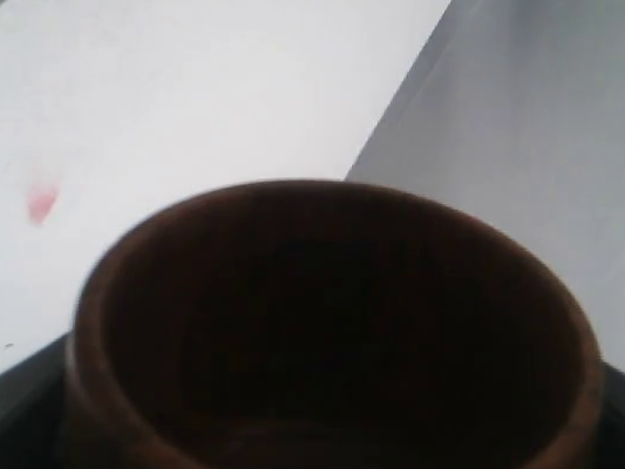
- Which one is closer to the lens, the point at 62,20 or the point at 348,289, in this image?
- the point at 348,289
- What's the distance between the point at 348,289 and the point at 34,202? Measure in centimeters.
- 18.8 cm
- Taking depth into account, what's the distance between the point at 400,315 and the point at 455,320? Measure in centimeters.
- 1.2 cm
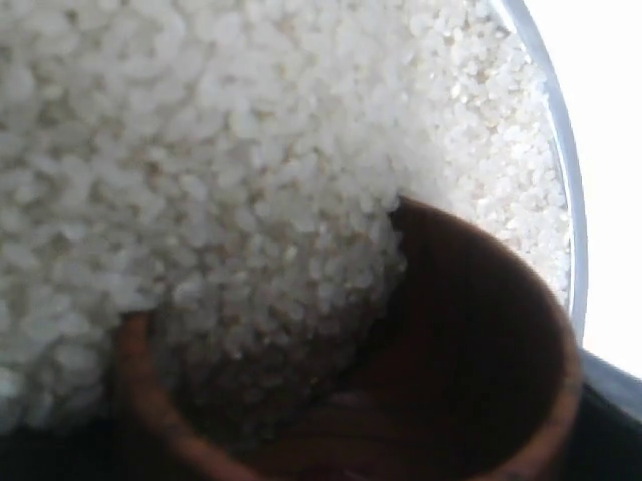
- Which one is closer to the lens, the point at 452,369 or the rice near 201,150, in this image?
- the rice near 201,150
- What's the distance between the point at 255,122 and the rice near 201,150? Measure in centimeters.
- 1.1 cm
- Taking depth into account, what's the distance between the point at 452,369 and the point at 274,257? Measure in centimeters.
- 4.8 cm
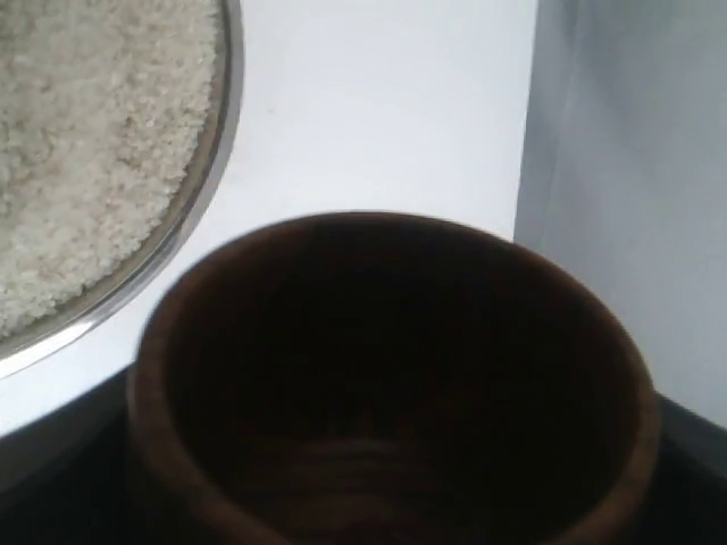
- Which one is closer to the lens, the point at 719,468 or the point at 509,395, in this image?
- the point at 719,468
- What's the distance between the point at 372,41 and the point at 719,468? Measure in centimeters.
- 30.4 cm
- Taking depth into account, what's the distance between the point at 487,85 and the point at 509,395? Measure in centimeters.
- 35.9 cm
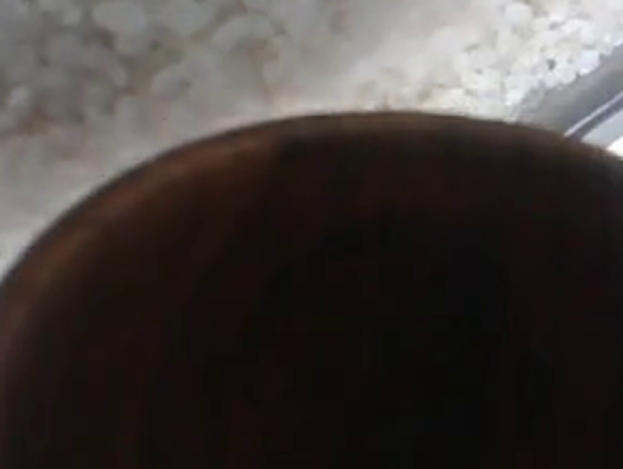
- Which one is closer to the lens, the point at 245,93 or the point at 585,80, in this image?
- the point at 245,93
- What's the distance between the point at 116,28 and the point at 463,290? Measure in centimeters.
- 4.6 cm
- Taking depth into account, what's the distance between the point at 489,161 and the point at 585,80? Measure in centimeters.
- 6.1 cm
